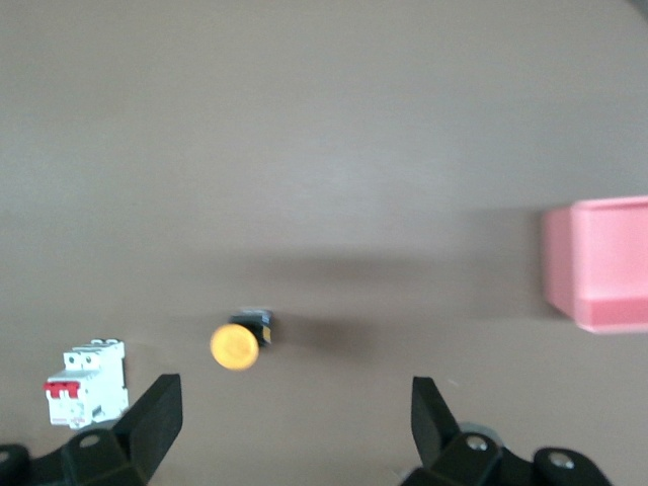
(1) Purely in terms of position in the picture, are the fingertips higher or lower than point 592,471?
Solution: Higher.
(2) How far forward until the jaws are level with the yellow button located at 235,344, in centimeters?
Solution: 16.5 centimeters.
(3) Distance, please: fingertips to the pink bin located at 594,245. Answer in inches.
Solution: 14.1 inches.
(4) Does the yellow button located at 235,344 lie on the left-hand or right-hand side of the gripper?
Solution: Left.
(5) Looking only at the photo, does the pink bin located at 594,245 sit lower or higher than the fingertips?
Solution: Higher.
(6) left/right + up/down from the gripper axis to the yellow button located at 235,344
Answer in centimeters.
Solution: Left 6.5 centimeters, then down 4.4 centimeters.
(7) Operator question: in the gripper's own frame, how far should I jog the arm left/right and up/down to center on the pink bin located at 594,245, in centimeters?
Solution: Right 27.9 centimeters, then up 3.3 centimeters.
